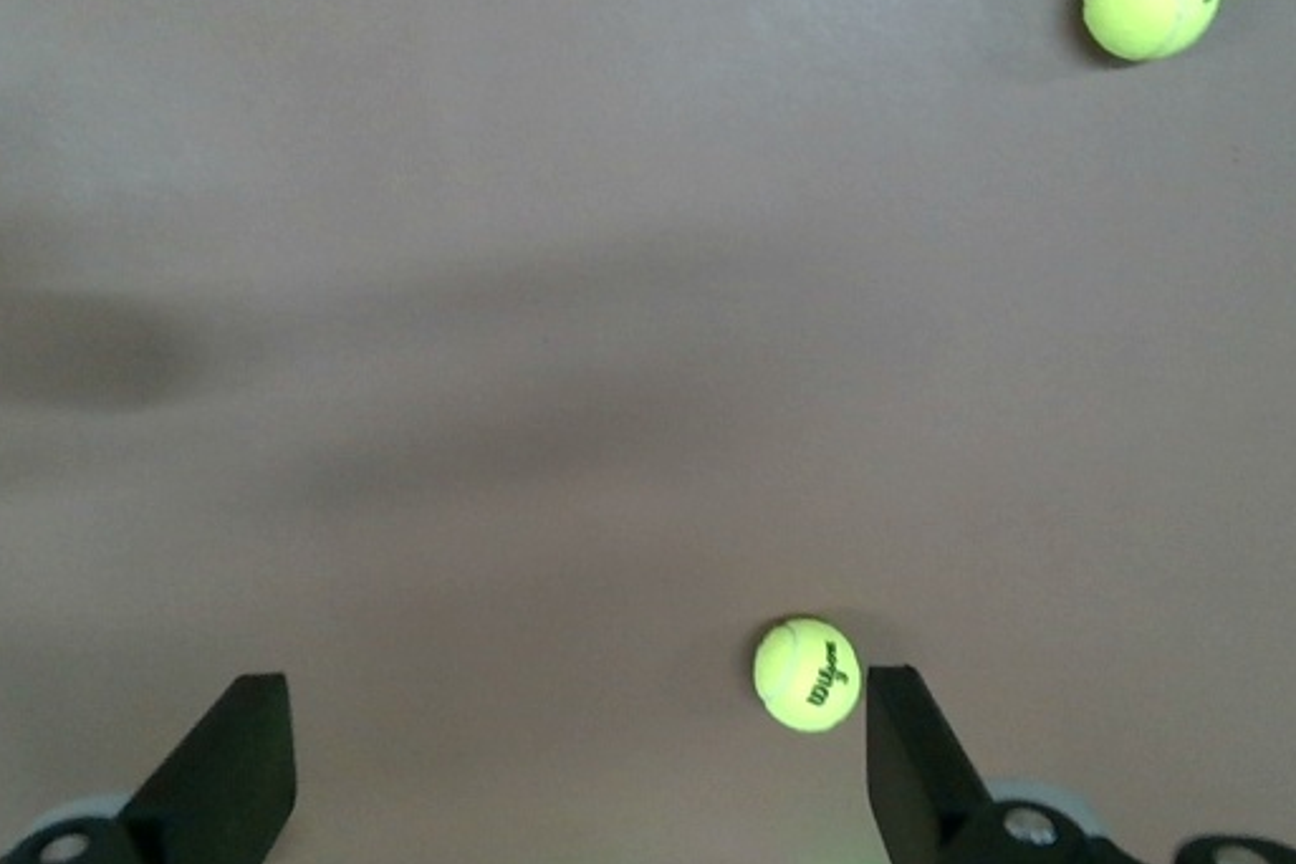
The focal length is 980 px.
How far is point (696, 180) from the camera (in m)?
0.600
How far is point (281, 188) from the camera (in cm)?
61.9
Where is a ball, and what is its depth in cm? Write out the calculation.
Position in the image: (807, 673)
Edge pixels: (808, 617), (808, 733)
Size in the image = 733 - 617 = 116 px
Physical size ~ 7.1 cm
Depth = focal length * physical size / size in the image = 980 * 7.1 / 116 = 60.0 cm
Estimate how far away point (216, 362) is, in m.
0.649
